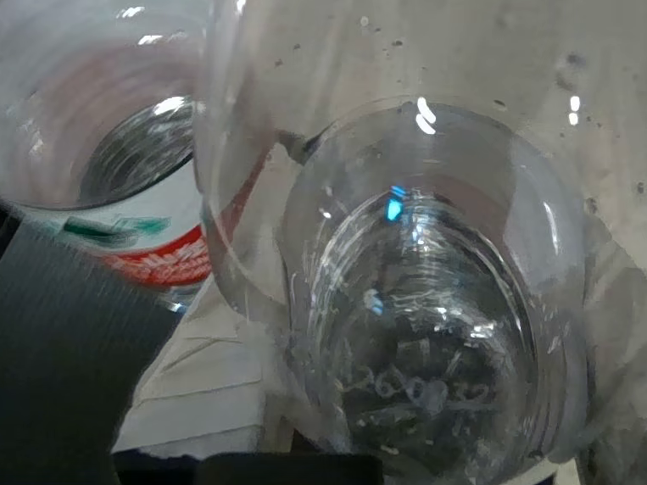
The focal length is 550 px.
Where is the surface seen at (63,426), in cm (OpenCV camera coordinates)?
(-9.5, 6.7, 20.9)

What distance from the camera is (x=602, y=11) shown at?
0.253 meters

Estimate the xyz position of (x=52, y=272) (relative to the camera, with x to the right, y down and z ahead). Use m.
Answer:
(-0.110, 0.012, 0.230)

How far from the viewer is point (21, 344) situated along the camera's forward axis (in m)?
0.222

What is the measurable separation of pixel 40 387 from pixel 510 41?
254 mm

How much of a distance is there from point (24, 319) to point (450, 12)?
0.237 meters

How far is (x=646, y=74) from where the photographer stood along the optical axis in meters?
0.241

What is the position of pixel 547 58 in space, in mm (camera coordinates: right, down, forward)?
(108, -88, 250)

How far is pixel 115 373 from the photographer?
0.214 meters

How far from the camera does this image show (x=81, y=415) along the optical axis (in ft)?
0.687

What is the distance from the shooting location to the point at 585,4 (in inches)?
10.07

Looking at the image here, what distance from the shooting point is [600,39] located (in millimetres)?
250

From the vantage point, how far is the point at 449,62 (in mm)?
257

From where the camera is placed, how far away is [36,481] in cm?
20.3
